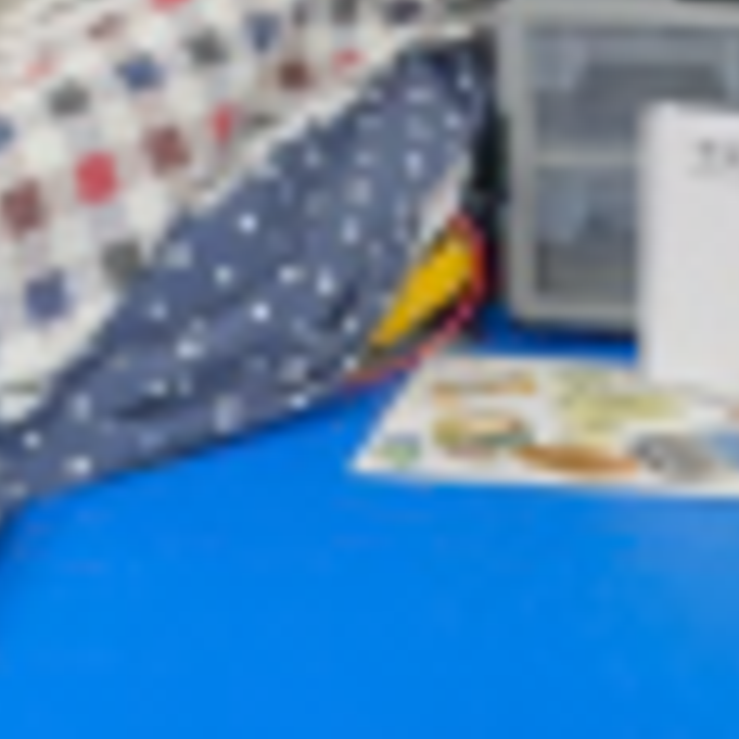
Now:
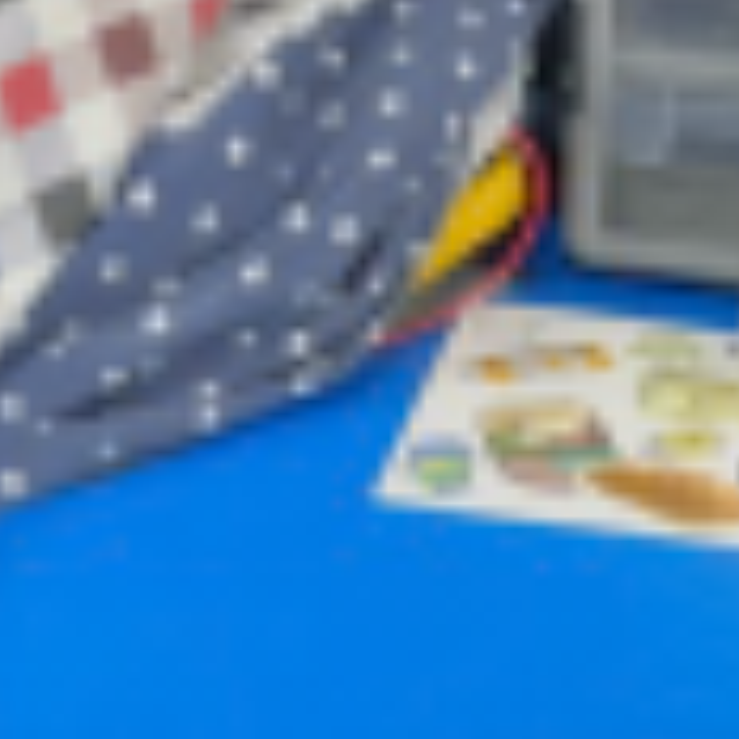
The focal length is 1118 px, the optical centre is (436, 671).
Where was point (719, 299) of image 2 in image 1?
[625, 343]
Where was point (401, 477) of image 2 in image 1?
[371, 457]
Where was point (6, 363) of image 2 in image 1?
[79, 372]
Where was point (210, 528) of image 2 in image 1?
[227, 495]
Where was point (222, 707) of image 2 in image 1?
[234, 589]
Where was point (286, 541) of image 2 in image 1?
[283, 499]
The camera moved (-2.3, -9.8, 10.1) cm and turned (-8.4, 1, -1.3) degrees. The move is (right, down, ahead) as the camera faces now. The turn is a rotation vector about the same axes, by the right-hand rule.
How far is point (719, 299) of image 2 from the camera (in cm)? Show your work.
Match in image 1: (625, 343)
Lens distortion: too large to triangulate
Depth: about 45.5 cm
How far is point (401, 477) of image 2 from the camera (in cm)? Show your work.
Match in image 1: (371, 457)
Lens distortion: small
Corrected for the turn = (371, 457) rotated by (8.4, -1, 1.3) degrees = (355, 279)
Shift in y = 279 - 477 = -198 px
Pixels from centre = 279 - 671 = -392 px
Depth = (focal length * move down - pixels from centre * move ahead) / shift = (1118 * (-9.8) - (-392) * 10.1) / (-198) = (-10956.4 - (-3959.2)) / (-198) = -6997.2 / (-198) = 35.3 cm
